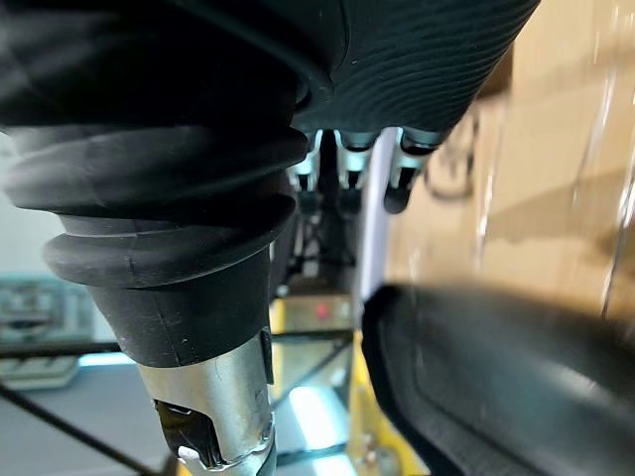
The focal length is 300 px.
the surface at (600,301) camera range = 15.7 cm
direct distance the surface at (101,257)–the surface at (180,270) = 1.4 cm
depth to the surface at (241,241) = 6.1 cm
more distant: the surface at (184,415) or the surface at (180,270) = The surface at (184,415)
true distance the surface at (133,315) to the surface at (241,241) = 2.9 cm
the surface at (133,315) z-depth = 6.4 cm
